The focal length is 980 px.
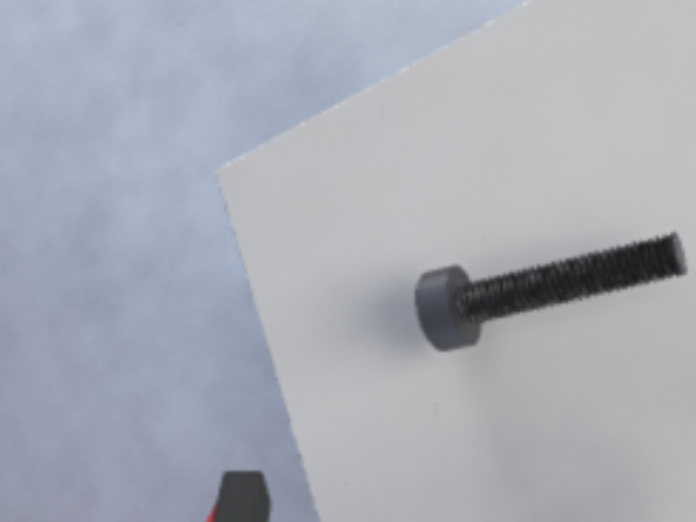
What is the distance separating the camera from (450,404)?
183mm

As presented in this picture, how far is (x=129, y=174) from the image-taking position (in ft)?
1.140

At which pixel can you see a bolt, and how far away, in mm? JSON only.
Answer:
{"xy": [558, 282], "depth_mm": 165}

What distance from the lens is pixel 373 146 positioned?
199mm

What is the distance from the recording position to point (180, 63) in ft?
1.127

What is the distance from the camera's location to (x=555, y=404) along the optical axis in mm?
173

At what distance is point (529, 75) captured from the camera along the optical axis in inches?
7.25

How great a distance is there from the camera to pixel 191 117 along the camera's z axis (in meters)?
0.338

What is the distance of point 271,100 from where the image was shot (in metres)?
0.323

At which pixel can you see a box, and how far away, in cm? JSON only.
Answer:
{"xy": [649, 381], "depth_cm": 16.5}
